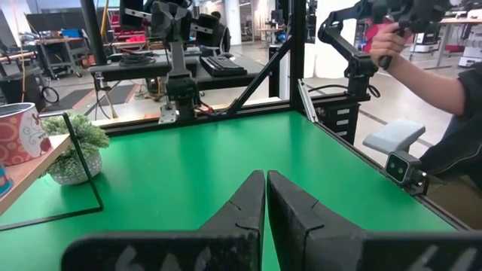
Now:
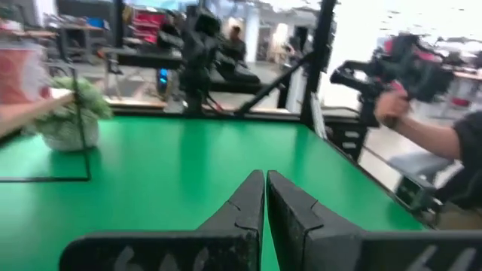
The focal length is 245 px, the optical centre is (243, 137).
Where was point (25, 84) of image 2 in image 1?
[27, 144]
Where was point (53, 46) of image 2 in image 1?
[36, 65]
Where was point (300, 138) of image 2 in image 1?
[293, 127]
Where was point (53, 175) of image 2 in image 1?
[67, 210]
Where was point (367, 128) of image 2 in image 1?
[357, 103]
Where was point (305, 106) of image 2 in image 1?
[293, 93]
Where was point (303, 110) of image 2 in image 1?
[292, 97]
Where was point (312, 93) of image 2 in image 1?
[298, 79]
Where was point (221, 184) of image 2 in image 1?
[224, 190]
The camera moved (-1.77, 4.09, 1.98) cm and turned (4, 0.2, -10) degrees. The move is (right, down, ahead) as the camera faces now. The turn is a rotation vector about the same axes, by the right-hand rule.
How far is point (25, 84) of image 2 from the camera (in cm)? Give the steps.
Match in image 1: (27, 144)
Lens distortion: small
Without the rotation = (27, 144) rotated by (-4, -0.2, 10) degrees = (26, 123)
Shift in y = 123 - 84 = 39 px
Pixels from centre = 123 - 137 = -14 px
Depth = (focal length * move down - pixels from centre * move ahead) / shift = (245 * 4.09 - (-14) * 1.98) / 39 = (1002.05 - (-27.72)) / 39 = 1029.77 / 39 = 26.4 cm
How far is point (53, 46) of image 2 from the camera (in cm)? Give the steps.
Match in image 1: (36, 65)
Lens distortion: small
Without the rotation = (36, 65) rotated by (-4, -0.2, 10) degrees = (53, 49)
Shift in y = 49 - 46 = 3 px, too small to triangulate
Estimated depth ≈ 463.6 cm
